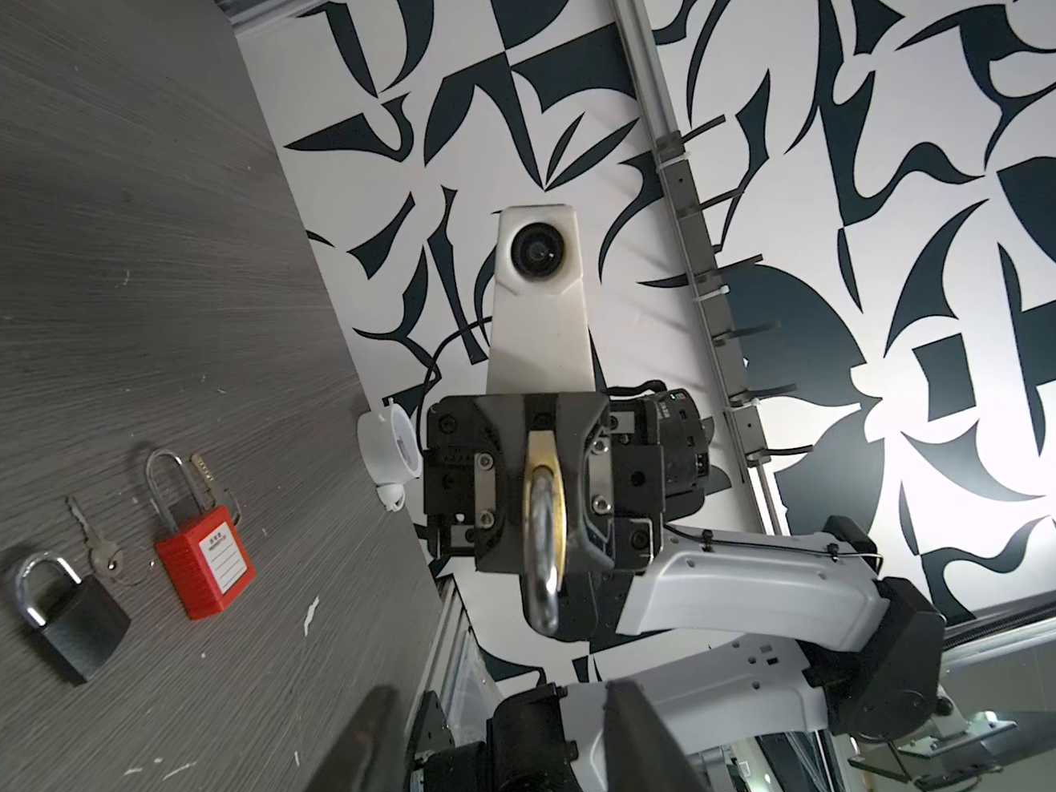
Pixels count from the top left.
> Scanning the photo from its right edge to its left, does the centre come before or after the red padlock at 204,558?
before
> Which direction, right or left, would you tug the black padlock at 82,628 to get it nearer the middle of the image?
right
